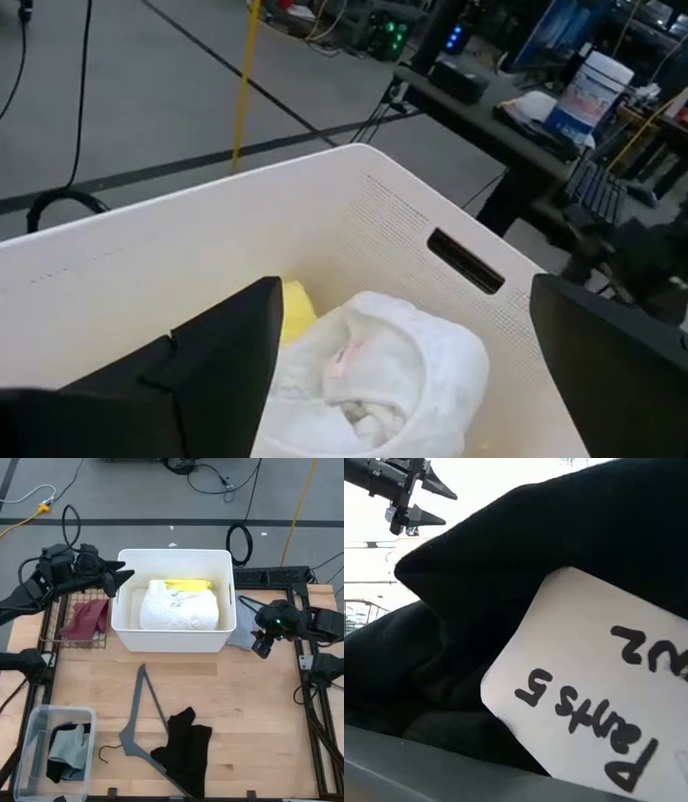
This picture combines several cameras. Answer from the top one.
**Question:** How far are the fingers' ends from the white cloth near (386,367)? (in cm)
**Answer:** 25.2 centimeters

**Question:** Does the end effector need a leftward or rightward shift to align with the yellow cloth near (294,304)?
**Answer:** left

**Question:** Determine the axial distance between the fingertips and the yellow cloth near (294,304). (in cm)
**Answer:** 29.0 centimeters

